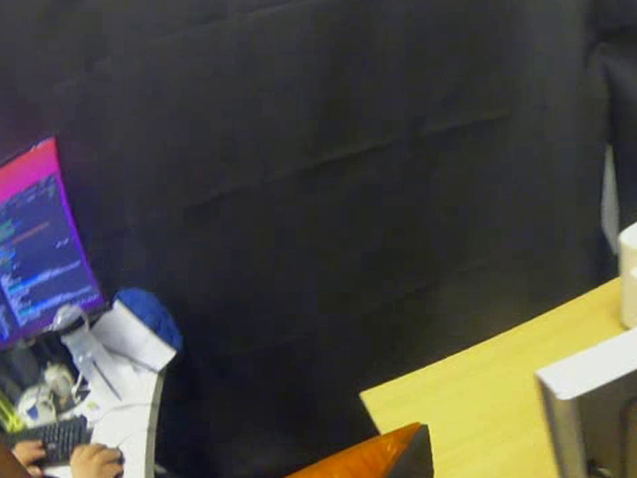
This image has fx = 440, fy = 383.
(1) Report the point-to-point distance between the surface at 380,6 and the surface at 496,243.
Solution: around 653 mm
(2) please estimate depth for the surface at 326,143
Solution: around 857 mm
(3) Can you tell how far the surface at 482,469 is from the camera?
Solution: around 395 mm
(4) The surface at 532,54 is how far from the camera?
Solution: around 822 mm
(5) What's the camera's distance to the surface at 208,263?
Solution: around 903 mm
(6) i need the depth for the surface at 496,243
Solution: around 932 mm
(7) Depth estimate for the surface at 380,6, please.
Solution: around 788 mm
(8) Guess how far the surface at 214,221 is from the lens.
Solution: around 883 mm
